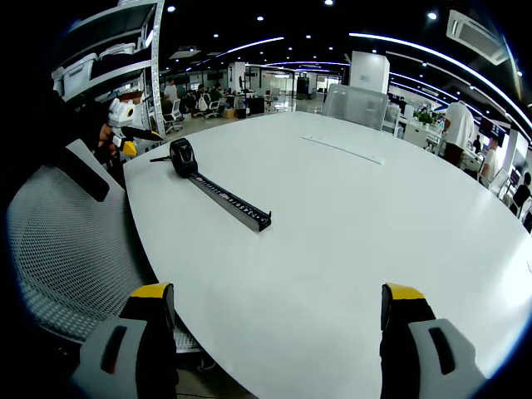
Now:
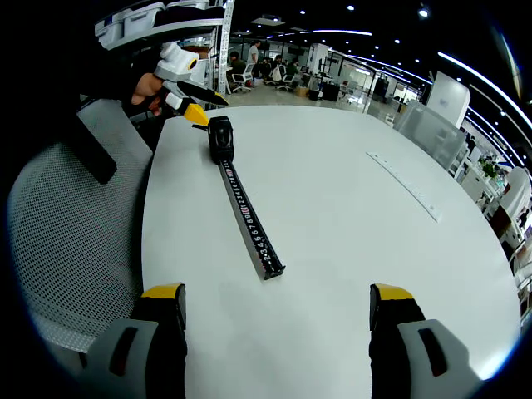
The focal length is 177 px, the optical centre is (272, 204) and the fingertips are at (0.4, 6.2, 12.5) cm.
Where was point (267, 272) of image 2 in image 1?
[259, 223]
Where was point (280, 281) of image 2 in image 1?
[271, 229]
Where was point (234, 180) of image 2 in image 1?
[206, 182]
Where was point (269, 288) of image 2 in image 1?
[265, 236]
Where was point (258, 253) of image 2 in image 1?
[247, 215]
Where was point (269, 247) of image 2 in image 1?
[253, 208]
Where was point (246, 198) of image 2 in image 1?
[220, 188]
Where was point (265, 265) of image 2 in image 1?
[256, 219]
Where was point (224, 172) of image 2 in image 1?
[195, 180]
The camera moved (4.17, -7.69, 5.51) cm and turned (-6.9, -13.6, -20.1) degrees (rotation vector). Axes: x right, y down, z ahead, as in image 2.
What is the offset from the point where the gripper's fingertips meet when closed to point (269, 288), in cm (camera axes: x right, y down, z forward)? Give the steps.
In image 1: (265, 236)
Lens distortion: too large to triangulate
Depth by eye ≈ 19.0 cm
Right of the camera ≈ -0.4 cm
Down from the camera ≈ 9.8 cm
Offset = (right, down, depth) - fingertips = (-0.4, 9.8, 19.0) - (0.4, 6.2, 12.5) = (-0.8, 3.6, 6.5) cm
Between the fingers? no
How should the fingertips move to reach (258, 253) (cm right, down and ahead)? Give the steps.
In image 1: (247, 215)
Lens distortion: small
Corrected for the turn = (247, 215) rotated by (6.9, 13.6, 20.1) degrees = (290, 192)
Parallax in y = 192 - 253 = -61 px
Pixels from centre = 192 - 204 = -12 px
Depth = (focal length · move down - pixels from centre · move ahead) / parallax = (177 · (-7.69) - (-12) · 5.51) / (-61) = (-1361.13 - (-66.12)) / (-61) = -1295.01 / (-61) = 21.2 cm
Right of the camera ≈ -1.8 cm
Down from the camera ≈ 6.0 cm
Offset = (right, down, depth) - fingertips = (-1.8, 6.0, 21.2) - (0.4, 6.2, 12.5) = (-2.2, -0.2, 8.7) cm
Between the fingers? no
